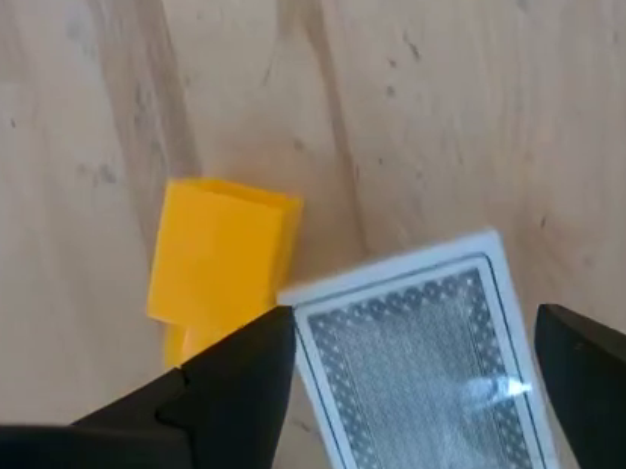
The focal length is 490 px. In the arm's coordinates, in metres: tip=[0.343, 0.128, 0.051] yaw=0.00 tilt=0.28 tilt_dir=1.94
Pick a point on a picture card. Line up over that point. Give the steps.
Picture card: pixel (427, 374)
Where the gripper would land: (415, 295)
Gap right in the picture ≈ 0.003 m
Gap up in the picture ≈ -0.024 m
Picture right, in the arm's axes = (cos(yaw), sin(yaw)) = (cos(0.00), sin(0.00)) = (1.000, 0.000)
Picture up, in the arm's axes = (-sin(yaw), cos(yaw)) = (0.000, 1.000)
Move = gap right × picture right + gap up × picture up = 0.003 × (1.000, 0.000) + (-0.024) × (0.000, 1.000) = (0.003, -0.024) m
Goal = tip + move = (0.343, 0.128) + (0.003, -0.024) = (0.346, 0.104) m
Length of the move = √(0.003² + (-0.024)²) = 0.024 m
Lined up before moving (within 0.02 m)? 0.024 ≥ 0.02, so no
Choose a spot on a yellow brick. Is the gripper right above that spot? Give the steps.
Yellow brick: pixel (221, 260)
Where the gripper would land: (415, 295)
Gap right in the picture ≈ -0.050 m
Gap up in the picture ≈ 0.011 m
Picture right, in the arm's axes = (cos(yaw), sin(yaw)) = (cos(0.00), sin(0.00)) = (1.000, 0.000)
Picture up, in the arm's axes = (-sin(yaw), cos(yaw)) = (0.000, 1.000)
Move = gap right × picture right + gap up × picture up = -0.050 × (1.000, 0.000) + 0.011 × (0.000, 1.000) = (-0.050, 0.011) m
Goal = tip + move = (0.343, 0.128) + (-0.050, 0.011) = (0.293, 0.139) m
Length of the move = √((-0.050)² + 0.011²) = 0.051 m
Lined up (within 0.02 m)? 0.051 ≥ 0.02, so no
